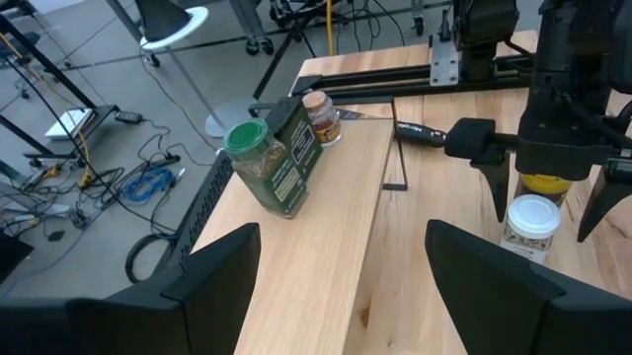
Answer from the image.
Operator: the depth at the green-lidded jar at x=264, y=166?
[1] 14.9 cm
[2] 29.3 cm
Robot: 2
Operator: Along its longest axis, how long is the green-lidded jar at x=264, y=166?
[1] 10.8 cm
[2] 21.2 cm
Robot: 1
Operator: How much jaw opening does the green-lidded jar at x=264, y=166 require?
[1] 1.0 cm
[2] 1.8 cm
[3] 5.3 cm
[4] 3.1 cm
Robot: 3
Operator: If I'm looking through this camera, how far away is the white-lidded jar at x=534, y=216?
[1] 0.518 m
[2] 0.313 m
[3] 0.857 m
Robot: 2
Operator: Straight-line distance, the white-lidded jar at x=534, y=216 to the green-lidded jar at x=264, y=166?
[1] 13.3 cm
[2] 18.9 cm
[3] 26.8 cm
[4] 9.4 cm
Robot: 3
